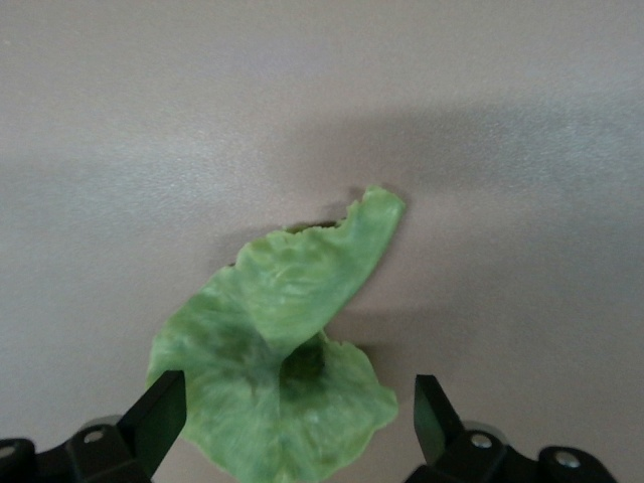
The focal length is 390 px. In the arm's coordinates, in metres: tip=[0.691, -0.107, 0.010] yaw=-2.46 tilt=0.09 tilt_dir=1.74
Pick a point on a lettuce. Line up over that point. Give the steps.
Lettuce: at (289, 403)
Where the gripper would land: (301, 391)
Offset right in the picture ~ -0.006 m
Offset up in the picture ~ -0.006 m
Picture right, in the arm's axes = (cos(yaw), sin(yaw)) = (cos(-2.46), sin(-2.46)) = (-0.777, -0.630)
Picture up, in the arm's axes = (-sin(yaw), cos(yaw)) = (0.630, -0.777)
Move = offset right * picture right + offset up * picture up = -0.006 * (-0.777, -0.630) + (-0.006) * (0.630, -0.777) = (0.001, 0.008) m
Goal = tip + move = (0.691, -0.107) + (0.001, 0.008) = (0.692, -0.099) m
Distance to move = sqrt(0.001**2 + 0.008**2) = 0.008 m
Lined up before the move (within 0.02 m)? 0.008 < 0.02, so yes
